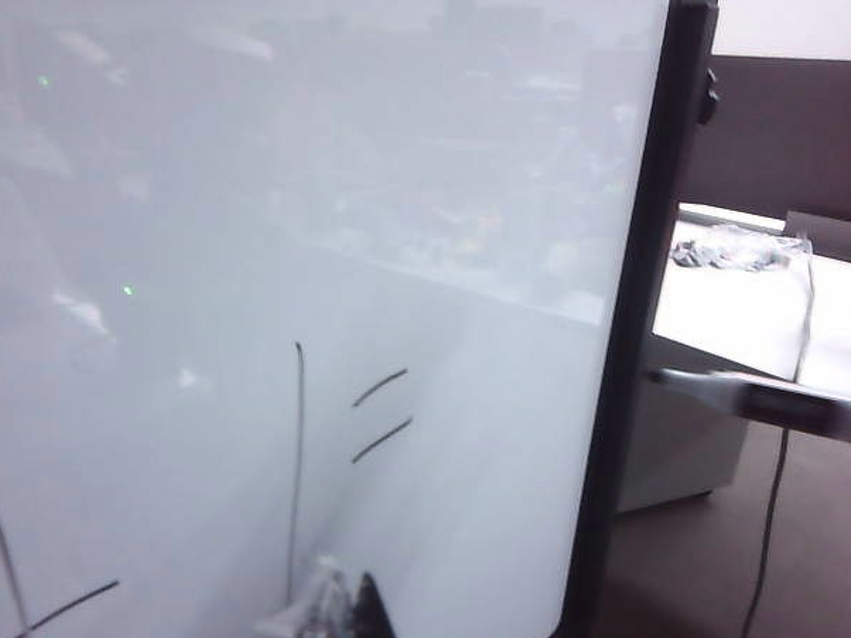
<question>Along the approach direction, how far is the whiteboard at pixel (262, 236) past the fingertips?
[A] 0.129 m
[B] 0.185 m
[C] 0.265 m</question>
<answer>A</answer>
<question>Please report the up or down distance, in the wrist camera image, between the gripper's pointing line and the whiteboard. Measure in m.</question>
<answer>0.009 m up</answer>
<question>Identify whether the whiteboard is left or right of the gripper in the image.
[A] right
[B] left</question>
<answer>B</answer>
